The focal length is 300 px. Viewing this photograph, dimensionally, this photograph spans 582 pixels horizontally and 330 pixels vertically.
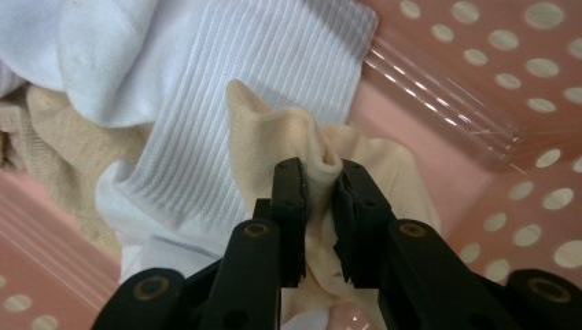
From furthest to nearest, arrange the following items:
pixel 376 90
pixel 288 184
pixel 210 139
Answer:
pixel 376 90 → pixel 210 139 → pixel 288 184

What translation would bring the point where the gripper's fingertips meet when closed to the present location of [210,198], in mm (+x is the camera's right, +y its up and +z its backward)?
(-39, -4, 0)

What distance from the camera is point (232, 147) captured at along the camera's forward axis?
0.10m

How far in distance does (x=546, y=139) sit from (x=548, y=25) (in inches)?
2.09

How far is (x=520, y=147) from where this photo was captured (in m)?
0.12

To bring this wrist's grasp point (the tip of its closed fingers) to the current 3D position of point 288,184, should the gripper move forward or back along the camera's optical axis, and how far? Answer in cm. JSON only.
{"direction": "back", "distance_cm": 2.8}

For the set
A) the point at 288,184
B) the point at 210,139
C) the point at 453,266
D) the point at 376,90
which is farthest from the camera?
the point at 376,90

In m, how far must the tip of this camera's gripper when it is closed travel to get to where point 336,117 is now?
0.03

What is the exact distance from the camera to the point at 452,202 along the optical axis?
0.438 feet

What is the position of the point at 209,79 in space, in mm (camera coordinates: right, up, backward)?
(-30, 33, -113)

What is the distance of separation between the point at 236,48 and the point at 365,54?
0.179ft

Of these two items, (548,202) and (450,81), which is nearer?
(548,202)

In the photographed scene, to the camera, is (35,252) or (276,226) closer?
(276,226)

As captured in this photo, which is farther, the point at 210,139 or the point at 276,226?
the point at 210,139

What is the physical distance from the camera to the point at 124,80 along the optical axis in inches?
4.18

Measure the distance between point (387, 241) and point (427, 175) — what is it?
0.08 meters

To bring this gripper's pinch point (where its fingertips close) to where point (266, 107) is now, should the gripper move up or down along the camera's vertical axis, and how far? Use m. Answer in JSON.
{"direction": "up", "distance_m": 0.028}

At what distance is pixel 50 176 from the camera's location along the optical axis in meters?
0.13

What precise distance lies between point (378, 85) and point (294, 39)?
0.04 metres

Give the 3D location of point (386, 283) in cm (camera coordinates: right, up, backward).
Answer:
(2.4, -2.9, -7.3)

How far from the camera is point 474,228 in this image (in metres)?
0.12

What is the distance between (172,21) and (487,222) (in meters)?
0.14

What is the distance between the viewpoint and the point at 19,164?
14.1 centimetres

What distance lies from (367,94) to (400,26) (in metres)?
0.03

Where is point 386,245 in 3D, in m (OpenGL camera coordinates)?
(0.023, -0.019, -0.071)

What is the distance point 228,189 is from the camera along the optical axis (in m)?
0.11

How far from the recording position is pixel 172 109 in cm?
10.9
